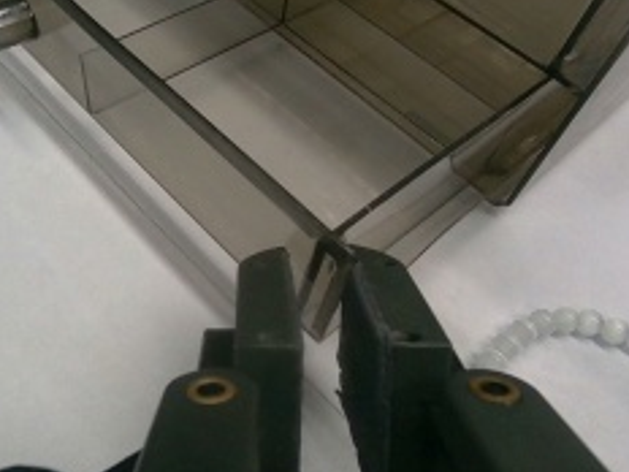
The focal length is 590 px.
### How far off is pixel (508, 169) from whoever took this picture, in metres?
Close to 0.145m.

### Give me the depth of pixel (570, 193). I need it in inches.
Its depth is about 6.4in.

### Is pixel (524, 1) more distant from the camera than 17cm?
No

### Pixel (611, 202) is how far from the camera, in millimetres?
I'd say 164mm.

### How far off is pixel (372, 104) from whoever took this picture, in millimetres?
169mm.

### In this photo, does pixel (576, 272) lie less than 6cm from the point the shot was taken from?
No

